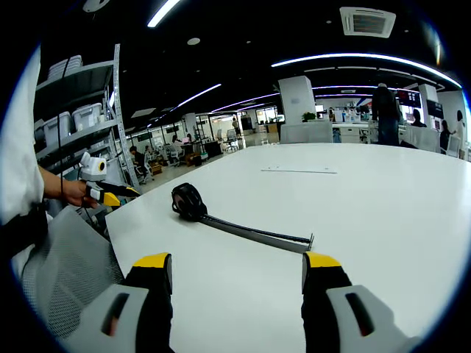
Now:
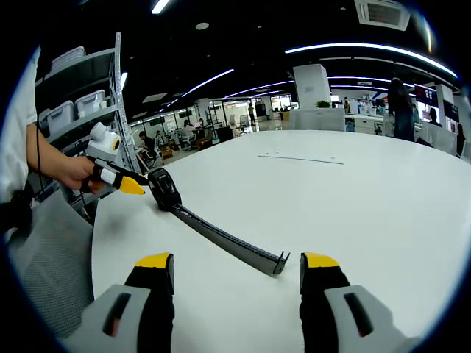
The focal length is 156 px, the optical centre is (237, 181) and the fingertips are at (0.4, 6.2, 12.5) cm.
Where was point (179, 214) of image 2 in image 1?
[211, 223]
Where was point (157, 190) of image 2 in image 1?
[184, 203]
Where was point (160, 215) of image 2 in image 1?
[187, 224]
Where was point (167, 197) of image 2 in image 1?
[195, 209]
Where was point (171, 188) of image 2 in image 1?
[199, 201]
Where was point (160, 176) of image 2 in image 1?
[189, 191]
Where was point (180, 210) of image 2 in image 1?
[210, 220]
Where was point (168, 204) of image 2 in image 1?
[195, 215]
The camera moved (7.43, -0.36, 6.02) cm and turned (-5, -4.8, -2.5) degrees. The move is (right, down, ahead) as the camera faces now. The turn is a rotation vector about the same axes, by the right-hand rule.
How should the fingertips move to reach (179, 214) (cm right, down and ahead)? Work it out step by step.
In image 1: (211, 223)
Lens distortion: small
Corrected for the turn = (211, 223) rotated by (5, 4.8, 2.5) degrees = (223, 207)
Shift in x = 223 - 179 = 44 px
Pixels from centre = 223 - 237 = -14 px
Depth = (focal length * move right - pixels from centre * move ahead) / shift = (156 * 7.43 - (-14) * 6.02) / 44 = (1159.08 - (-84.28)) / 44 = 1243.36 / 44 = 28.3 cm
Right of the camera: about -11.2 cm
Down from the camera: about 6.3 cm
Offset = (right, down, depth) - fingertips = (-11.2, 6.3, 28.3) - (0.4, 6.2, 12.5) = (-11.6, 0.1, 15.8) cm
Between the fingers? no
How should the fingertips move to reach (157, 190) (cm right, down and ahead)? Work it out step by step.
In image 1: (184, 203)
Lens distortion: too large to triangulate
Depth: about 29.4 cm
Right of the camera: about -16.7 cm
Down from the camera: about 1.9 cm
Offset = (right, down, depth) - fingertips = (-16.7, 1.9, 29.4) - (0.4, 6.2, 12.5) = (-17.1, -4.3, 16.9) cm
Between the fingers? no
